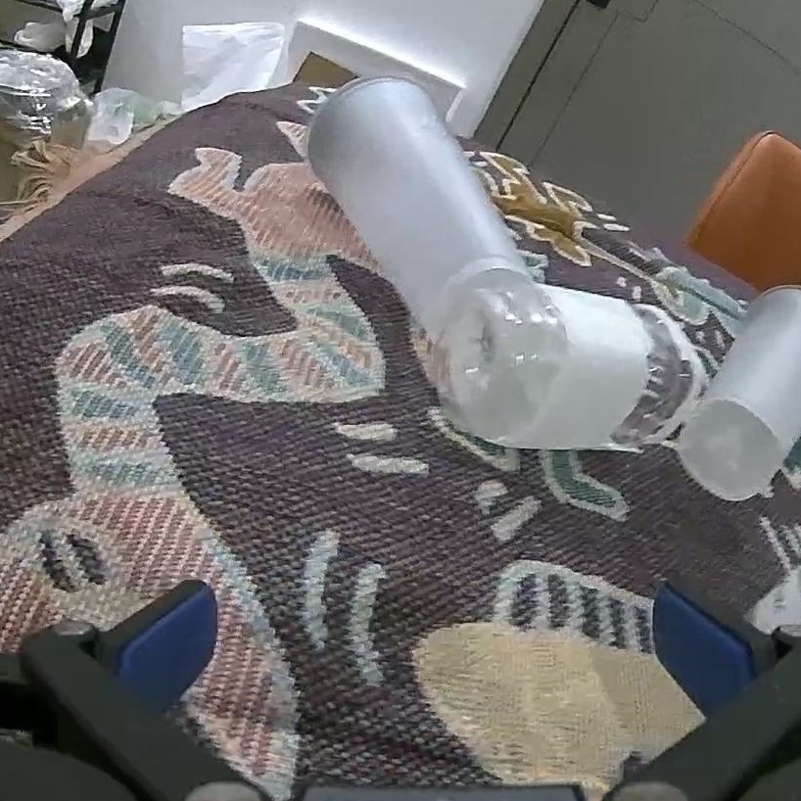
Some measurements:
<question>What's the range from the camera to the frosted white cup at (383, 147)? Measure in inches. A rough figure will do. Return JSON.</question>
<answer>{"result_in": 13}</answer>
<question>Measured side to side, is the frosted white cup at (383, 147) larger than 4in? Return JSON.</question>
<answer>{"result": false}</answer>
